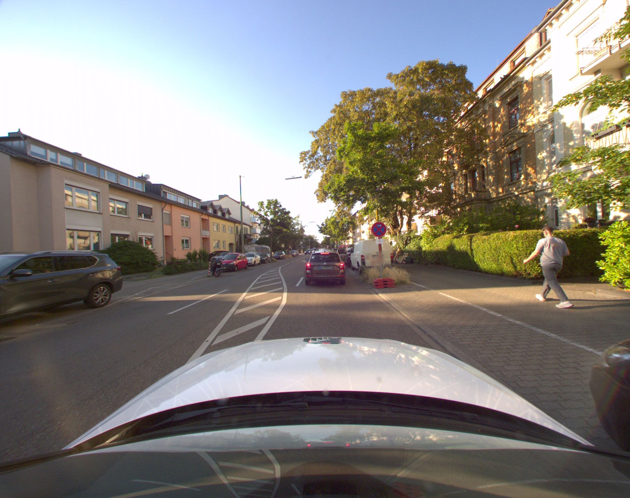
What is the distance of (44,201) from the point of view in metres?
15.6

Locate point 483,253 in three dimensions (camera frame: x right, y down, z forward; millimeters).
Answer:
(6620, 220, 9506)

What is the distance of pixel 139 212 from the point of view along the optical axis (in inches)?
962

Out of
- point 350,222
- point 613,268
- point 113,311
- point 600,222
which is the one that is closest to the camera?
point 613,268

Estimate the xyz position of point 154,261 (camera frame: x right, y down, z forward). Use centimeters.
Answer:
(-1437, 116, 2057)

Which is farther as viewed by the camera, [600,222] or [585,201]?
[600,222]

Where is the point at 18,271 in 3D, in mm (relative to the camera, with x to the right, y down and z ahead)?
(-7065, 563, 5526)

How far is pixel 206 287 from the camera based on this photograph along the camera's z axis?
1100cm

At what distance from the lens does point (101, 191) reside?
19061 millimetres

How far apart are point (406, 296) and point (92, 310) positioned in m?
9.65

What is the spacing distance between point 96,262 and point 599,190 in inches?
619

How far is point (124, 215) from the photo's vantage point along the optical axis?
22.5 m

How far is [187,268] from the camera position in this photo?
771 inches

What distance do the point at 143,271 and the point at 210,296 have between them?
1563 cm

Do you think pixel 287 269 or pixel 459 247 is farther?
pixel 287 269

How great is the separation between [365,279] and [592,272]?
7582 millimetres

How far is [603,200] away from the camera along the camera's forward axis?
5.69 metres

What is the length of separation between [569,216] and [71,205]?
111ft

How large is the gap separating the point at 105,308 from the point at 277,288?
5.51 m

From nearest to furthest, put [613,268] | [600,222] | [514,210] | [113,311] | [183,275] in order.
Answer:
[613,268], [113,311], [600,222], [514,210], [183,275]

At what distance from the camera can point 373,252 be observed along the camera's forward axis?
42.2 feet

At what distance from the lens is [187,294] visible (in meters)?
9.13
